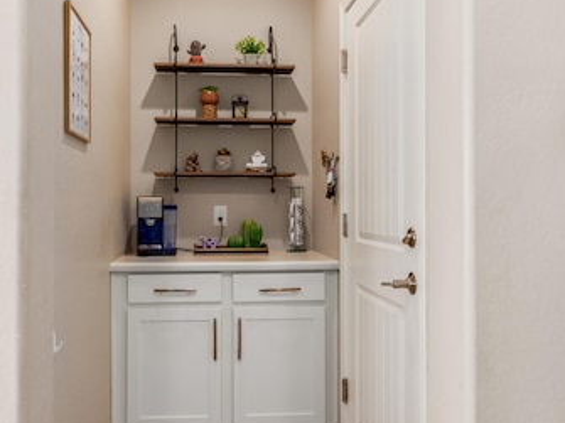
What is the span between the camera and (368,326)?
247cm

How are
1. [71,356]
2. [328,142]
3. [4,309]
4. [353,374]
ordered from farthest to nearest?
[328,142]
[353,374]
[71,356]
[4,309]

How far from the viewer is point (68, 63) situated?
78.4 inches

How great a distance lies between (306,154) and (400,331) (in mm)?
1844

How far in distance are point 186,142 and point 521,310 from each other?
8.55 feet

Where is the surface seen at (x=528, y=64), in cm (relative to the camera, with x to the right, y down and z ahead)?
(53, -31, 137)

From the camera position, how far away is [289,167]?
3710 millimetres

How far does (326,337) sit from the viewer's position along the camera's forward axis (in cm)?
300

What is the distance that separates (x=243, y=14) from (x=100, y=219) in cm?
167

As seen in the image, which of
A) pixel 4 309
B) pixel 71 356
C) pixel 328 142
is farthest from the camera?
pixel 328 142

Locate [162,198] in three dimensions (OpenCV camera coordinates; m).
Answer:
(-0.64, -0.07, 3.43)

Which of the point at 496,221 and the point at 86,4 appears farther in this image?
the point at 86,4

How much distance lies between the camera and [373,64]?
2.36 m

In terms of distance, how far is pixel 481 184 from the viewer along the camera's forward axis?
136 centimetres

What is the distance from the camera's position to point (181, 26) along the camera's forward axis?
3.66m

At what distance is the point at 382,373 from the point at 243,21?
7.51 ft

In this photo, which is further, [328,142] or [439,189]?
[328,142]

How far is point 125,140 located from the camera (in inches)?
134

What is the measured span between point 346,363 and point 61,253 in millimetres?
1441

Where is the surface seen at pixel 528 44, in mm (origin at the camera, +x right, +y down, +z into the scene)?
(527, -357, 1368)

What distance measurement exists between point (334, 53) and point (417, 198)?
4.51 ft

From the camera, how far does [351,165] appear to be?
272 cm

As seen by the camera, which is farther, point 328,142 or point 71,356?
point 328,142
